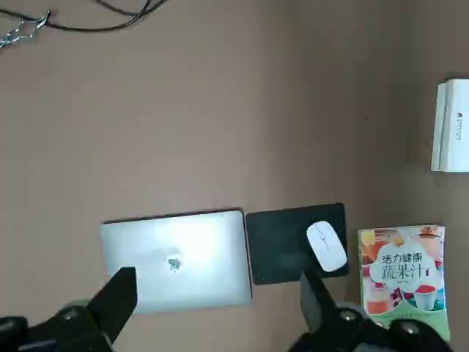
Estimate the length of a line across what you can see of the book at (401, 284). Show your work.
Physical span: about 17.7 cm
Edge pixels: (361, 286), (444, 282)
Span in pixels = sqrt((444 - 361)^2 + (286 - 282)^2) = 83 px
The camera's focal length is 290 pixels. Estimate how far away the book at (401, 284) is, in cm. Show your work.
Depth = focal length * physical span / span in pixels = 290 * 17.7 / 83 = 61.8 cm
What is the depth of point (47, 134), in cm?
58.0
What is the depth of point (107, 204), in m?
0.600
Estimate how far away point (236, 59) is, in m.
0.555
